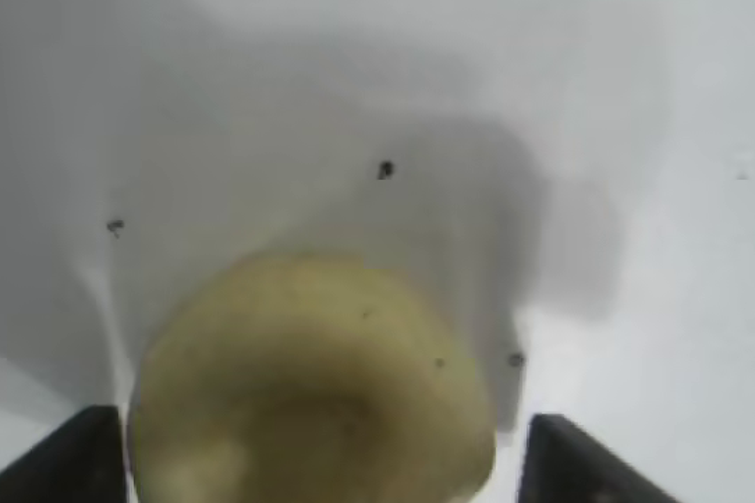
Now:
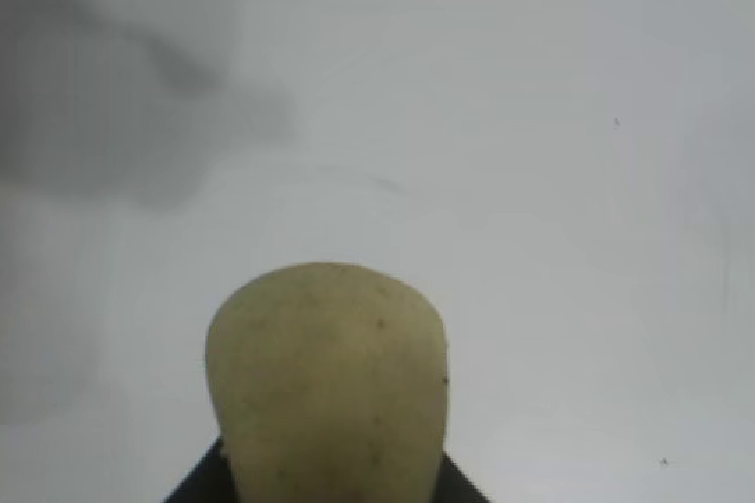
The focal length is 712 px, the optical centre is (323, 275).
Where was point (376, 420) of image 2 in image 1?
moved
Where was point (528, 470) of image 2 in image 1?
[722, 447]
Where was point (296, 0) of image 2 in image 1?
out of view
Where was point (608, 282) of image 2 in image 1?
out of view
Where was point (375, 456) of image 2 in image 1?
moved
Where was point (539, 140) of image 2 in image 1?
out of view
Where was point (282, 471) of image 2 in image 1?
moved
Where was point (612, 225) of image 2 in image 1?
out of view
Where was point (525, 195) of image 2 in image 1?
out of view
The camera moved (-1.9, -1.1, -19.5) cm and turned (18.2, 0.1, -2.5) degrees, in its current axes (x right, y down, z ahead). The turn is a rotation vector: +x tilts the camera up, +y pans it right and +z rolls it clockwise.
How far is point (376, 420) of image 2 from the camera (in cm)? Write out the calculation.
Same point in image 1: it moved, so can't triangulate
Estimated depth ≈ 8.5 cm
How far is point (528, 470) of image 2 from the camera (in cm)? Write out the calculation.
Same point in image 1: (722, 447)
Lens distortion: small
Corrected for the turn = (722, 447) rotated by (-18.2, -0.1, 2.5) degrees = (765, 737)
Disparity in y = 737 - 470 = 267 px
Pixels from centre = 737 - 275 = 462 px
Depth = (focal length * move down - pixels from centre * move ahead) / disparity = (712 * (-1.1) - 462 * (-19.5)) / 267 = (-783.2 - (-9009)) / 267 = 8225.8 / 267 = 30.8 cm
